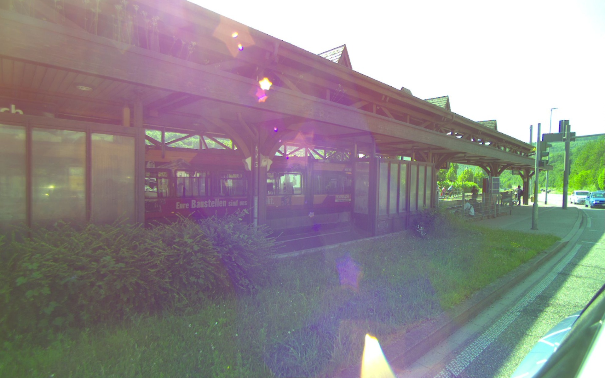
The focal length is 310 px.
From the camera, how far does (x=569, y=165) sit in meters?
23.3

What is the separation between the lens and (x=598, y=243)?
28.1ft

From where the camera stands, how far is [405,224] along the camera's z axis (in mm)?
9987

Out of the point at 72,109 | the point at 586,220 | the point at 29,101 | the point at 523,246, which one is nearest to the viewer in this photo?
the point at 29,101

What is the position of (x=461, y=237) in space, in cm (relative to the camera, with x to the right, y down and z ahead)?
(427, 132, 819)

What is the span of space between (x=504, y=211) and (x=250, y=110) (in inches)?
636

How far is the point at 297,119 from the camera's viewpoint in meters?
6.75

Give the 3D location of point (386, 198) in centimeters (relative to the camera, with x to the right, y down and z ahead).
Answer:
(257, 38, 915)

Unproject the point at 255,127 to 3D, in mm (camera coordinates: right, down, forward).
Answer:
(-1028, -1321, 7401)

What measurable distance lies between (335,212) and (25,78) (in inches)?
585

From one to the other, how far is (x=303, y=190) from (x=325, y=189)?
2034 mm

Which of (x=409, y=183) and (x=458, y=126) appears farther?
(x=458, y=126)

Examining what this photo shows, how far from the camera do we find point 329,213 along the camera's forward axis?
17268 mm

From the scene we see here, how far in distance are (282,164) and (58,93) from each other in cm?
1338

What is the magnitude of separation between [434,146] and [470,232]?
3733mm

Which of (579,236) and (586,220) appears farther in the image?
(586,220)

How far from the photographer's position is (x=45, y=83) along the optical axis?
174 inches

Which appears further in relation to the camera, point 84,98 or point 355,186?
point 355,186

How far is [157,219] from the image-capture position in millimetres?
13443

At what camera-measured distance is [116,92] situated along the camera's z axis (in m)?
4.88

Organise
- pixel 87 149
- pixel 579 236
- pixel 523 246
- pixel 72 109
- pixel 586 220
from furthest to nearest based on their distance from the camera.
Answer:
pixel 586 220 → pixel 579 236 → pixel 523 246 → pixel 72 109 → pixel 87 149

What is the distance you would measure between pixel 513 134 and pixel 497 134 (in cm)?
93

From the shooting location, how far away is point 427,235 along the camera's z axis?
8.51 meters
